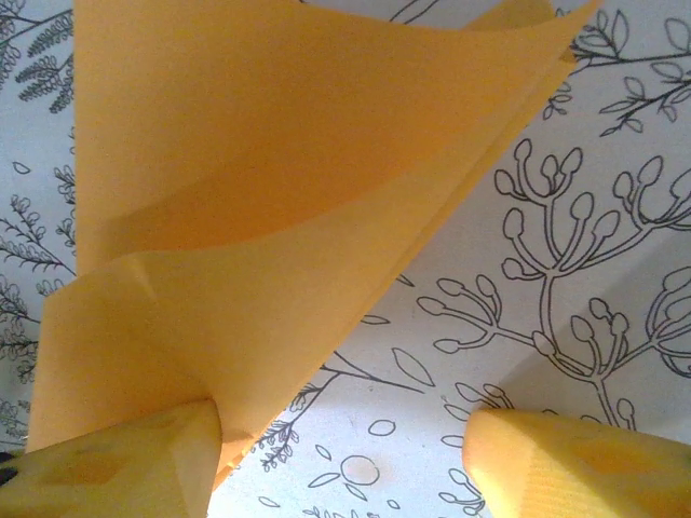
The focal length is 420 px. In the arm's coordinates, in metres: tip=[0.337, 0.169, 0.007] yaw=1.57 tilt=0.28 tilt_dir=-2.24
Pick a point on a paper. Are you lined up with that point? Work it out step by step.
Paper: at (270, 216)
Where the gripper would land: (354, 417)
Gap right in the image ≈ -0.015 m
Gap up in the image ≈ 0.046 m
Image right, in the arm's axes = (cos(yaw), sin(yaw)) = (cos(1.57), sin(1.57)) = (0.001, 1.000)
Image up, in the arm's axes = (-sin(yaw), cos(yaw)) = (-1.000, 0.001)
Move = gap right × image right + gap up × image up = -0.015 × (0.001, 1.000) + 0.046 × (-1.000, 0.001) = (-0.046, -0.015) m
New position = tip + move = (0.337, 0.169) + (-0.046, -0.015) = (0.291, 0.154) m
Length of the move = √((-0.046)² + (-0.015)²) = 0.048 m
Lined up (within 0.02 m)? 0.048 ≥ 0.02, so no
